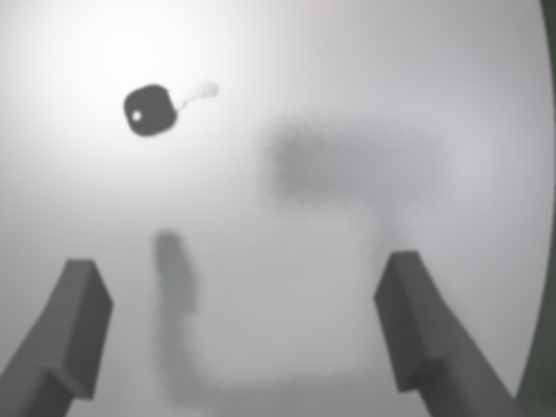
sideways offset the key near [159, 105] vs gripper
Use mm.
Estimate: 33 mm left.

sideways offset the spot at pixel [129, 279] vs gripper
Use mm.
Estimate: 54 mm left.

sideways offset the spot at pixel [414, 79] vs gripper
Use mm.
Estimate: 82 mm right.

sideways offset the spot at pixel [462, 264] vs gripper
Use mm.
Estimate: 127 mm right.

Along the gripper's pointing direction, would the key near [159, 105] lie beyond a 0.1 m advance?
nope

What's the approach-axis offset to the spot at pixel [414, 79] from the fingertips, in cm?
Roughly 8.7 cm ahead of the tips.

